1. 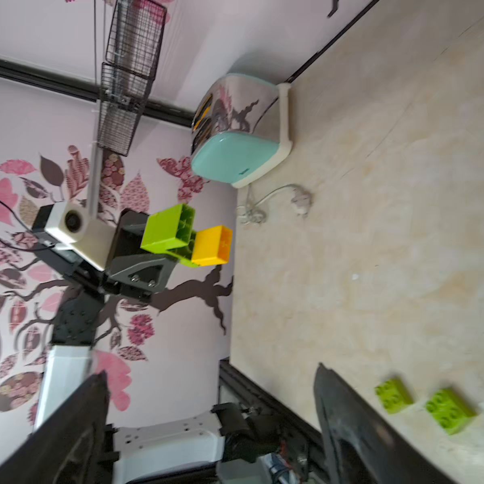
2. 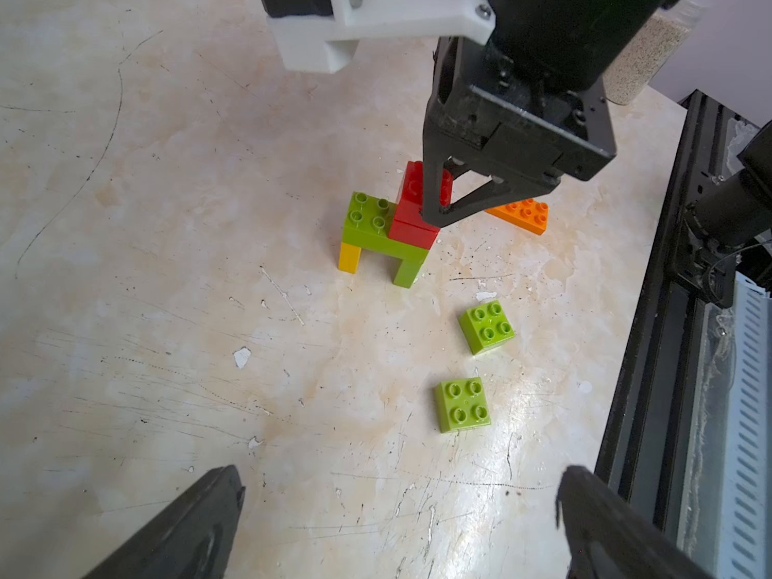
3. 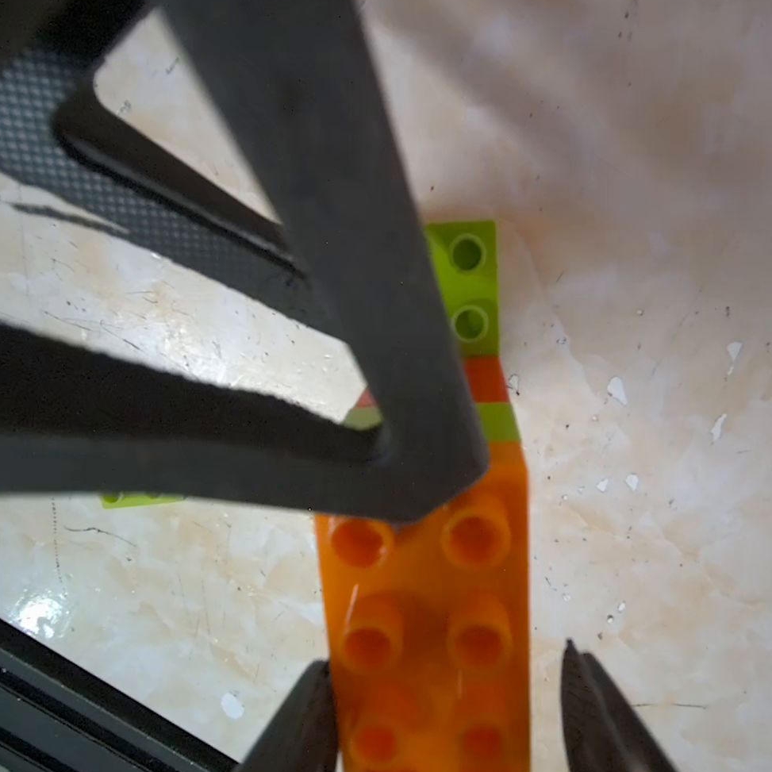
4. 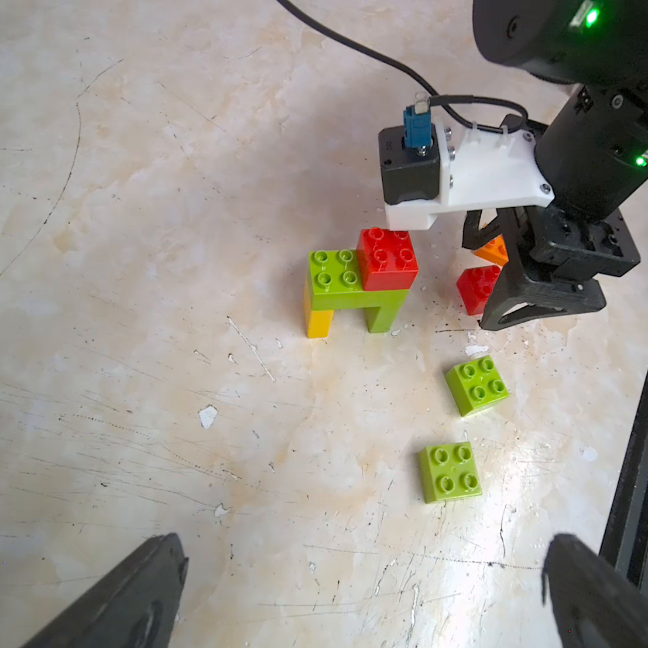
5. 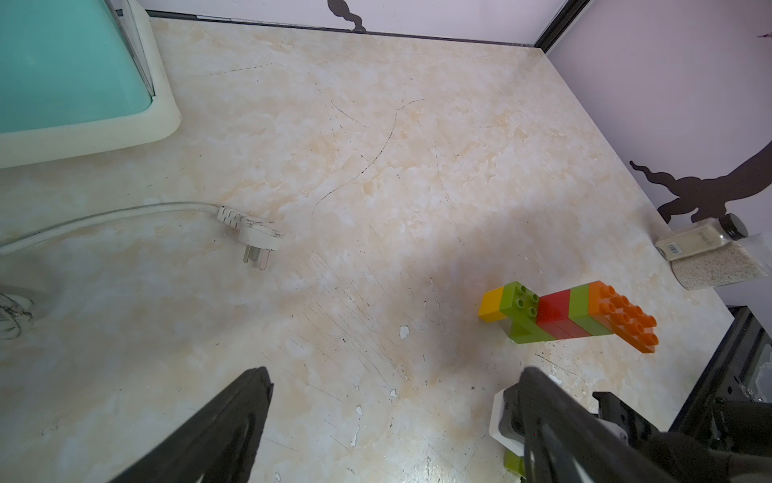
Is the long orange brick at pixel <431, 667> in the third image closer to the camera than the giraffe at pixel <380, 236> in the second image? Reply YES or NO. YES
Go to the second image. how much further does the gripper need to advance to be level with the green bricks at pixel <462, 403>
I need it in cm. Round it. around 12cm
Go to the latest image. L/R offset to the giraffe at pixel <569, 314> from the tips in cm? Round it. 17cm to the right
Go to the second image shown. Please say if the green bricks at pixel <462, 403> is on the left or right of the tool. right
